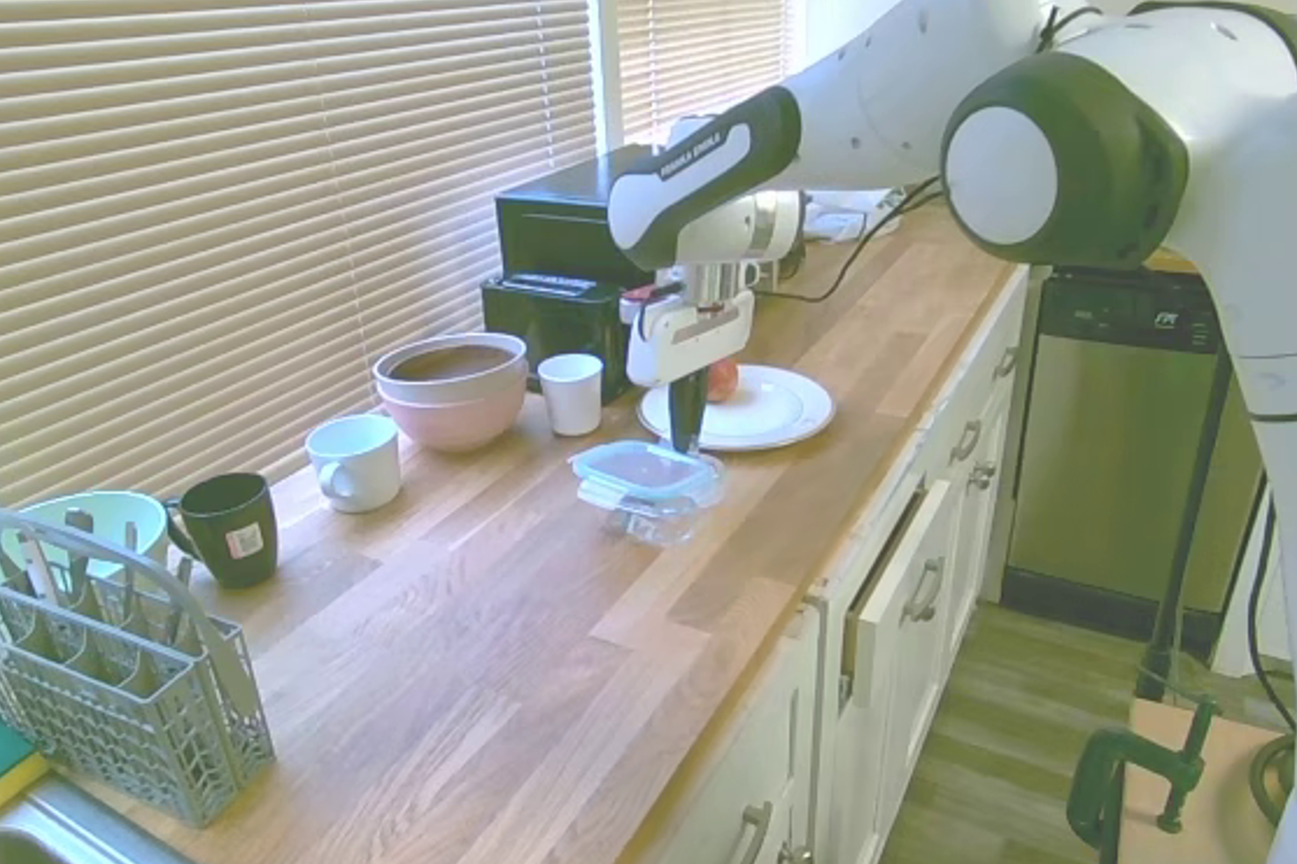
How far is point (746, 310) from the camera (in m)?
1.015
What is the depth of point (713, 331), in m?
0.971
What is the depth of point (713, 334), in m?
0.972
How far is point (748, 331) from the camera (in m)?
1.032
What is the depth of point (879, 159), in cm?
60.8
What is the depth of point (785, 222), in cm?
81.0
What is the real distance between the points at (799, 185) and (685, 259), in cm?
16.3
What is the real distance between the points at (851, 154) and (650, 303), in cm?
31.0
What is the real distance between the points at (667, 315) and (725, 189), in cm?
22.3
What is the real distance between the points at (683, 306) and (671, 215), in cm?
18.4
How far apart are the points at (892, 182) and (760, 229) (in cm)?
17.9
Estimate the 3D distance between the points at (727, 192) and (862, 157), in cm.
10.7
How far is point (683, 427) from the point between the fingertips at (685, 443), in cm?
2.6
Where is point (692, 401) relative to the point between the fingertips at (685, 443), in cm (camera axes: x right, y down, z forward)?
0.5, -4.5, -3.5
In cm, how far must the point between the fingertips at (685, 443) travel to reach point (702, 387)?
6.8
